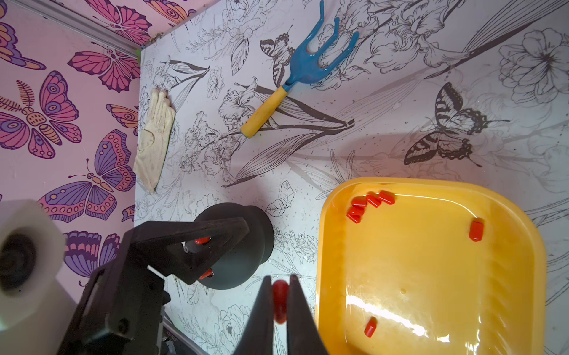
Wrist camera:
What's farther from the viewpoint: the red sleeve located at (280,303) or the surface at (299,57)?
Answer: the surface at (299,57)
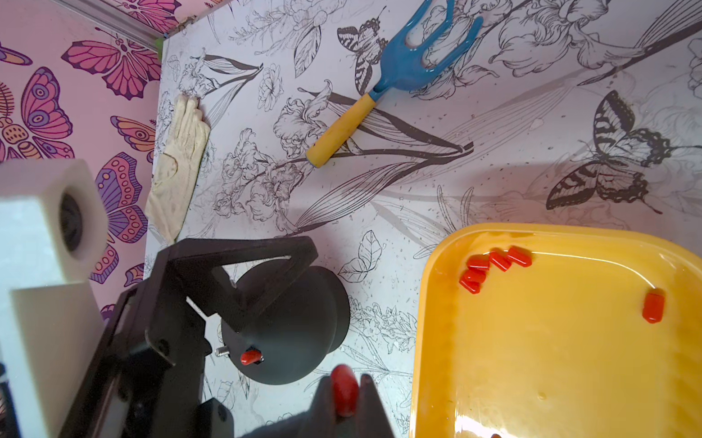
What's farther from the viewpoint: the surface at (312,296) or the surface at (290,200)?
Answer: the surface at (290,200)
